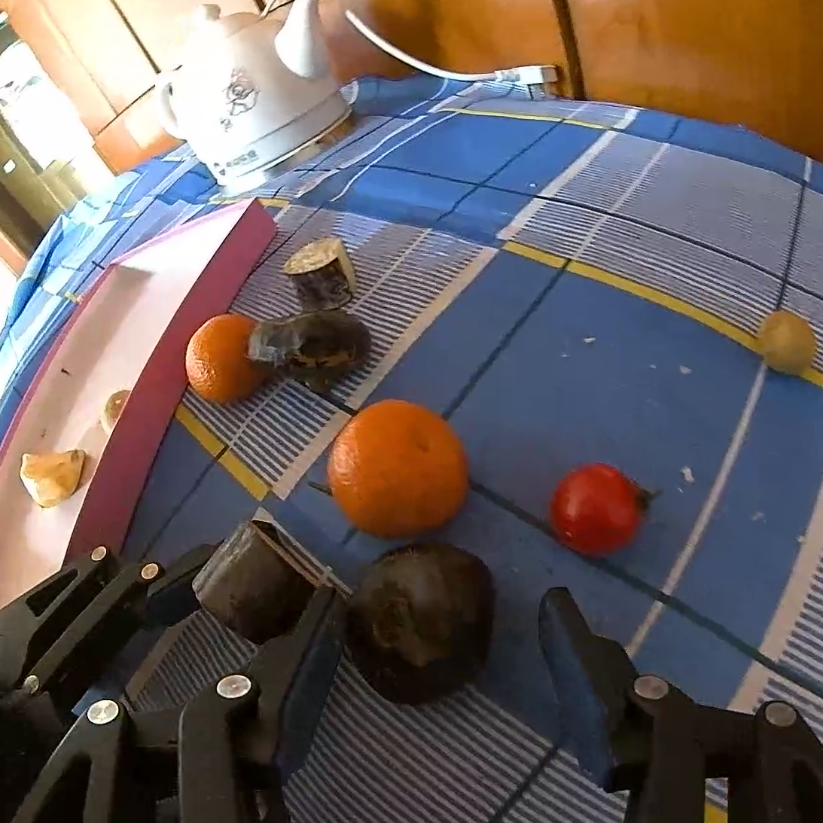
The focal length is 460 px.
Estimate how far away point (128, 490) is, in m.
0.182
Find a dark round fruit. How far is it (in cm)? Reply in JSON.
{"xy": [419, 625], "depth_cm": 11.1}
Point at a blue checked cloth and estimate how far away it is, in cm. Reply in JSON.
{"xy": [570, 275], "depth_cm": 18.5}
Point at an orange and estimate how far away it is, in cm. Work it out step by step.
Location: (398, 465)
Opposite edges: (366, 409), (427, 531)
Size in pixels = sqrt((427 - 366)^2 + (531 - 409)^2) = 136 px
Actual size: about 4.0 cm
Depth = focal length * actual size / size in pixels = 460 * 4.0 / 136 = 13.5 cm
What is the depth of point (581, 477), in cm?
12.3
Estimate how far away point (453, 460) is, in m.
0.134
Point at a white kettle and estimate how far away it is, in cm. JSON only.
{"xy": [244, 98], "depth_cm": 25.8}
